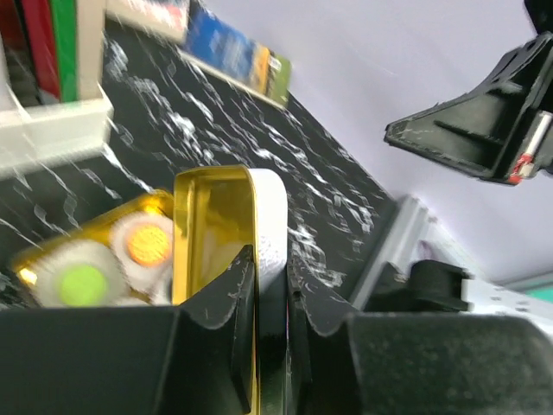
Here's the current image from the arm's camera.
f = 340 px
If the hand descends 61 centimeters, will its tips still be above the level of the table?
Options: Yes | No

No

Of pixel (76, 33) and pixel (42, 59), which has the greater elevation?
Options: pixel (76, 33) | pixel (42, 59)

pixel (76, 33)

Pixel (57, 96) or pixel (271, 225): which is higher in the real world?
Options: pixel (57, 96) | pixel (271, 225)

pixel (271, 225)

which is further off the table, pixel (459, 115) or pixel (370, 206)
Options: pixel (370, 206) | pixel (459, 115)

pixel (459, 115)

